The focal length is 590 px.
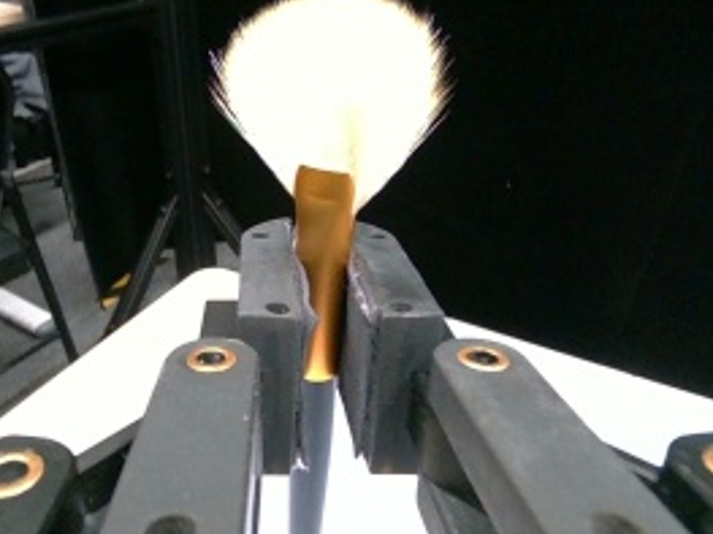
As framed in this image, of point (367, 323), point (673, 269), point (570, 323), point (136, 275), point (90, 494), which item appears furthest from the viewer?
point (136, 275)

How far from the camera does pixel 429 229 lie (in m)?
1.22

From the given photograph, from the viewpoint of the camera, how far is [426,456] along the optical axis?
83mm

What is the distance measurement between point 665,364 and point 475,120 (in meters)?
0.55

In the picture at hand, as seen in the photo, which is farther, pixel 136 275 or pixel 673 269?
pixel 136 275

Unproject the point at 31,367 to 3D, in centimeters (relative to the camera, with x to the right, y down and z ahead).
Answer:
(-74.7, 23.1, 125.8)

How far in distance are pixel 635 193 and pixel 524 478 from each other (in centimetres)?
104.1

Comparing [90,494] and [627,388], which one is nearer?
[90,494]

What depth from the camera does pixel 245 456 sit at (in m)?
0.06

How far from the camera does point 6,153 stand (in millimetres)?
919

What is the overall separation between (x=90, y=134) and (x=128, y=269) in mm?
408

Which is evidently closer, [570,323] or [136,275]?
[570,323]

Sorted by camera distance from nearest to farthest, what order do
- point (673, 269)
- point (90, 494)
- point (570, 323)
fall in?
point (90, 494) → point (673, 269) → point (570, 323)

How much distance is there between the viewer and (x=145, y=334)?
44.8 centimetres

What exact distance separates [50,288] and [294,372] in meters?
1.11

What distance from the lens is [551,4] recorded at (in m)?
0.93

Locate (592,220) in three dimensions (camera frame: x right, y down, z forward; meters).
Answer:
(0.392, -0.078, 1.058)

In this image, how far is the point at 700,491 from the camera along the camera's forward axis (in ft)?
0.20

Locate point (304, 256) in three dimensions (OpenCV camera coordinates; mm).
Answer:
(-9, -2, 103)

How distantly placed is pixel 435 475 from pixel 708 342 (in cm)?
113.8

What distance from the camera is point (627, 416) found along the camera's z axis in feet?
1.28

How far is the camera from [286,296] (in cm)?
8.8

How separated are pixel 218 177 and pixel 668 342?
970mm
